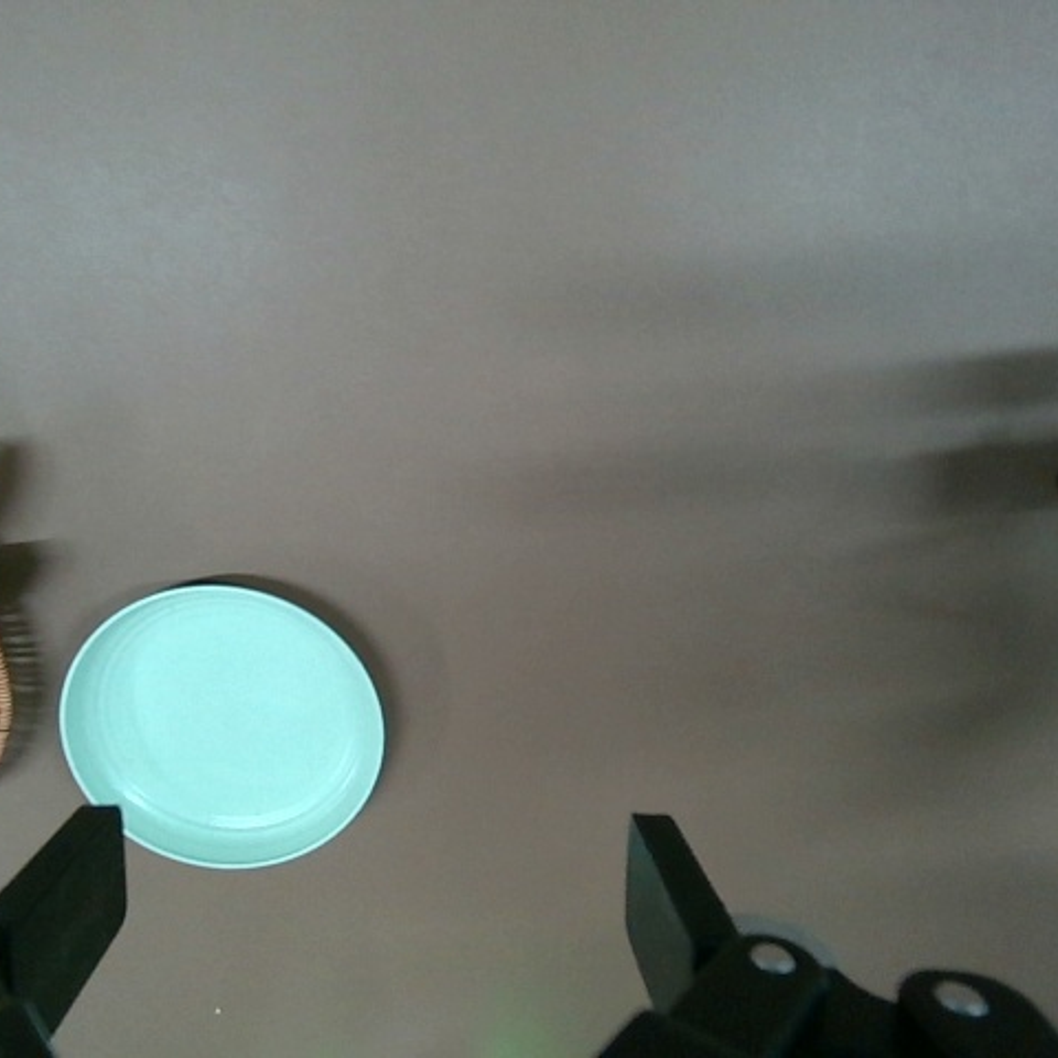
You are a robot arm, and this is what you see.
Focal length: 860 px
- If this photo were flipped left-to-right, on which side would the plate near column 217, row 715 appear, left or right? Answer in JSON.
- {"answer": "right"}
- If the photo were rotated a quarter turn counterclockwise, would the plate near column 217, row 715 end up nearer the bottom or top? Answer in JSON.
- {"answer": "bottom"}
